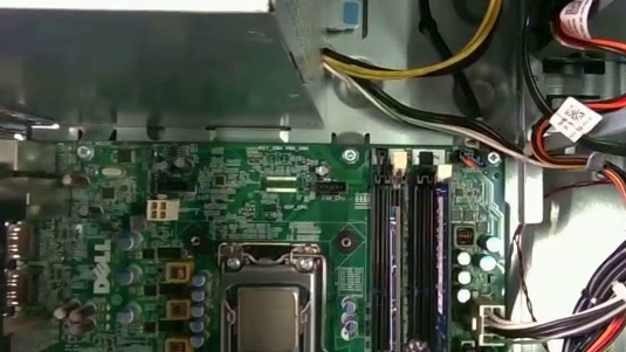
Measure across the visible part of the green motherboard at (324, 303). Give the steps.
Actual span ≈ 23.0 cm
Edge pixels: (36, 303), (502, 303)
Span in the image = 502 − 36 = 466 px
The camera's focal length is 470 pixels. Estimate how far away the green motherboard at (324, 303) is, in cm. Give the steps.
Distance from the camera = focal length × actual span / span in the image = 470 × 23.0 / 466 = 23.2 cm
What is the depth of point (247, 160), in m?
0.234
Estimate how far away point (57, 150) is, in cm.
23.0
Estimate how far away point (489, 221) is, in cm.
23.5
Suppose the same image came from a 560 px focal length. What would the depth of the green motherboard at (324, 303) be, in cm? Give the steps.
Distance from the camera = focal length × actual span / span in the image = 560 × 23.0 / 466 = 27.6 cm
